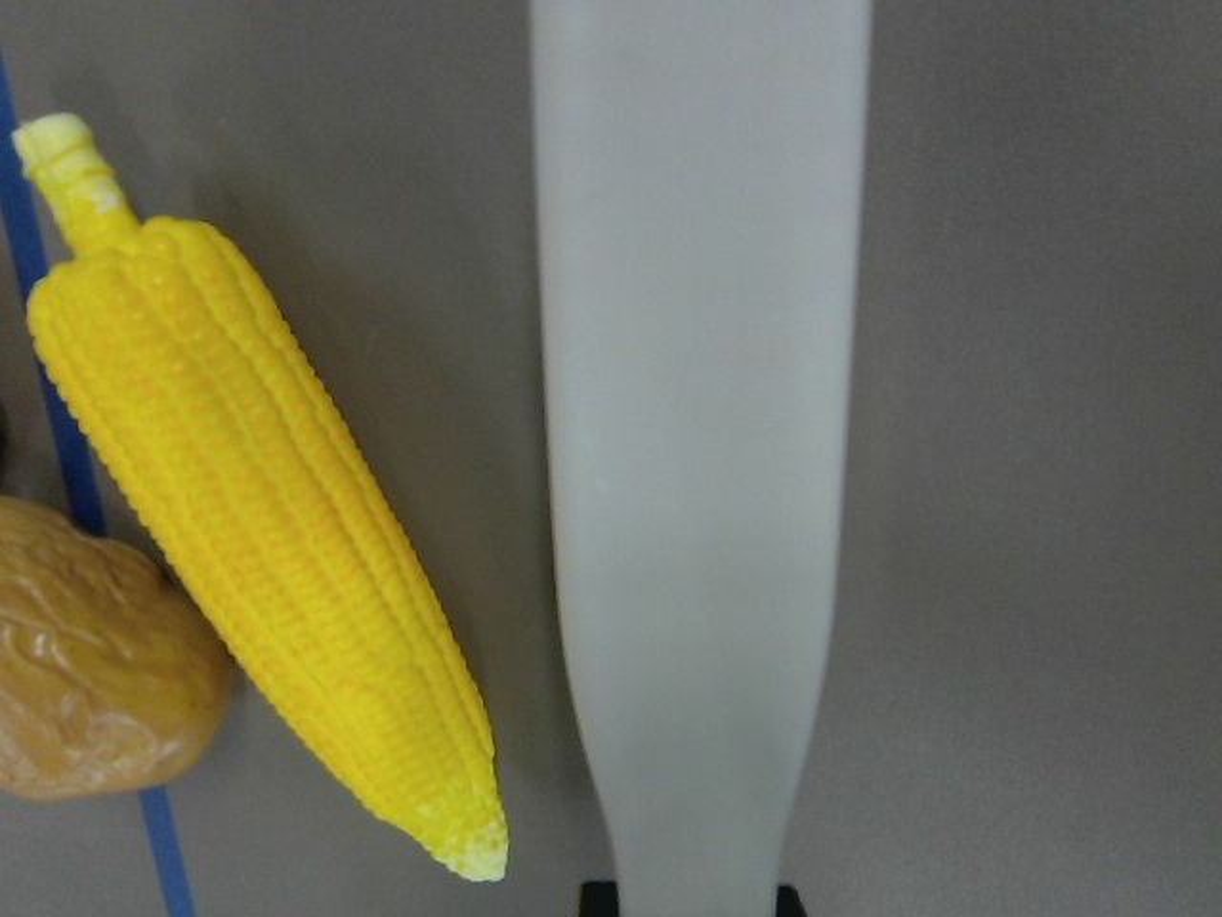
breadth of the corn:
5 cm
